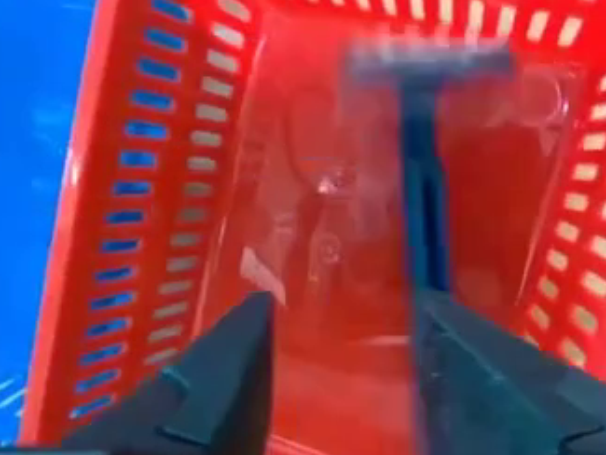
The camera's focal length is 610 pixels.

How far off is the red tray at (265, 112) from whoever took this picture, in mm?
172 mm or so.
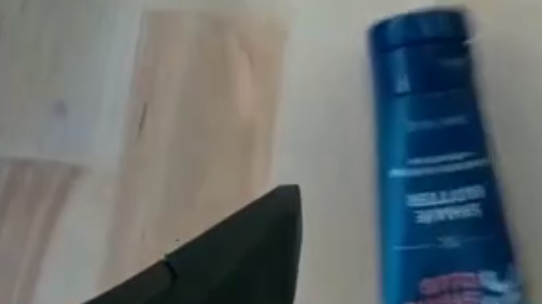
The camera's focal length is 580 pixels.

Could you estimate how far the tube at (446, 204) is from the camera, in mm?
Roughly 155 mm.
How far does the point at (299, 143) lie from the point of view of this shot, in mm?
Looks like 189 mm.
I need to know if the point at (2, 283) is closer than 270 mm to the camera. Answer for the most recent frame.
yes
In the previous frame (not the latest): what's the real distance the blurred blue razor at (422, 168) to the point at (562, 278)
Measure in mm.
The distance is about 42 mm.
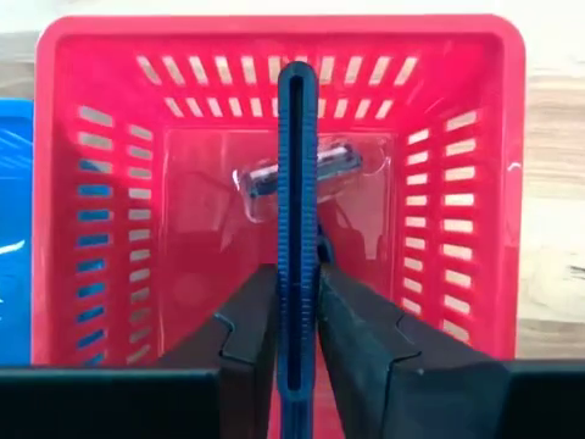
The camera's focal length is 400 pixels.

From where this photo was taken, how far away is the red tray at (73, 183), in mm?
It's about 101 mm away.
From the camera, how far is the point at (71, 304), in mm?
Roughly 101 mm.
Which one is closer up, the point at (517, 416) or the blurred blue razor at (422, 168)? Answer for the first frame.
Should be the point at (517, 416).
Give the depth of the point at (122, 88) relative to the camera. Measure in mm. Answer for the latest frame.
I'd estimate 112 mm.
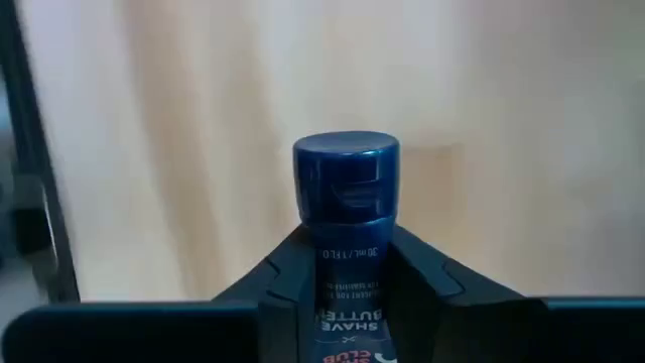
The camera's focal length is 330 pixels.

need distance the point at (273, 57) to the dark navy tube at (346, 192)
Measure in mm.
Around 120 mm.
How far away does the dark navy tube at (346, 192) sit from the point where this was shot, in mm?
Looks like 74 mm.
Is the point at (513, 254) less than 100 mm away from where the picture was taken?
no
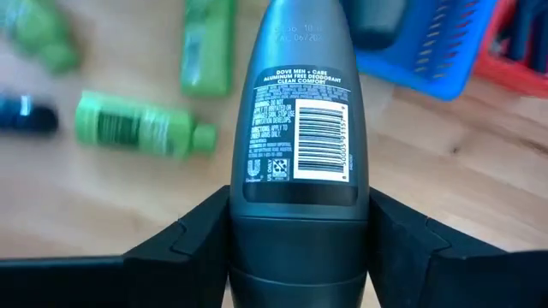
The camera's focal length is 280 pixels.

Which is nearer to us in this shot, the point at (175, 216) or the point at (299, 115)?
The point at (299, 115).
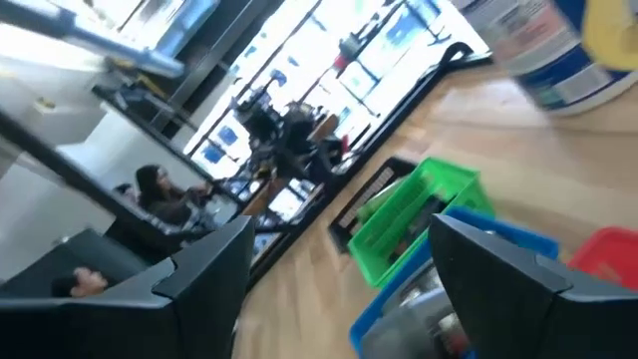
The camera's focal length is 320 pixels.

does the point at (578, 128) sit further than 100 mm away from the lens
yes
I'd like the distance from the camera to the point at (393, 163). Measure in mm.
Roughly 505 mm from the viewpoint.
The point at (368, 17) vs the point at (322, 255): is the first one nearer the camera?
no
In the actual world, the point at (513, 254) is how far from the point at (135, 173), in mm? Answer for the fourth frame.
About 204 mm apart.
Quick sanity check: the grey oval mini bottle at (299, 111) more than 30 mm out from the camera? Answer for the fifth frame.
yes
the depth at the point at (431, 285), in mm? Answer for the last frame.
Roughly 236 mm from the viewpoint.
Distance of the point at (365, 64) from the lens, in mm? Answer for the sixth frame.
About 3166 mm.
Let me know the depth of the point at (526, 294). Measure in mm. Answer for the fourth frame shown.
About 161 mm from the camera.
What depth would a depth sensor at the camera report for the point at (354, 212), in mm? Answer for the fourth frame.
Its depth is about 75 mm.
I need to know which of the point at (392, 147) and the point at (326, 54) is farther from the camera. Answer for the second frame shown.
Probably the point at (326, 54).
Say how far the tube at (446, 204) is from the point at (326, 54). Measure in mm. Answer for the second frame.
About 66 mm apart.
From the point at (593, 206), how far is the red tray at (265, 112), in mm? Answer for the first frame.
Approximately 89 mm.
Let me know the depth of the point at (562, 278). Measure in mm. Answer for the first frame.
139 mm.
